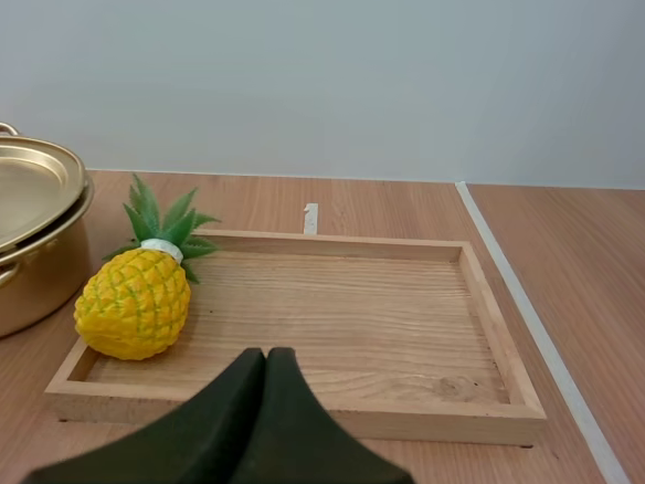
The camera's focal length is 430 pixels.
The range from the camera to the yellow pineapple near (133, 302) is 22.3 centimetres.
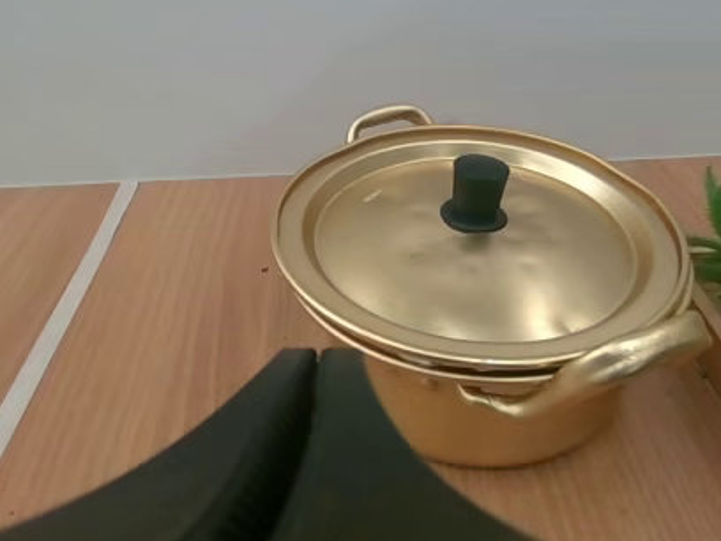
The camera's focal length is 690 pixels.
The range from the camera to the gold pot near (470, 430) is 25.7 centimetres.
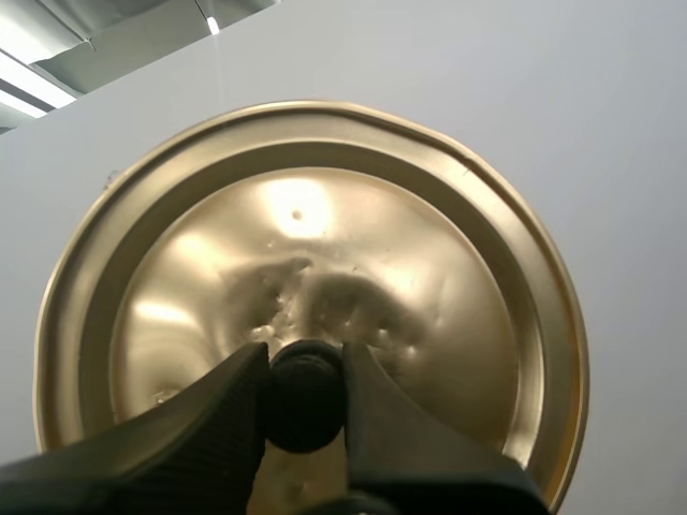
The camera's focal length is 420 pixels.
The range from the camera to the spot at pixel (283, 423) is 11.9 centimetres.
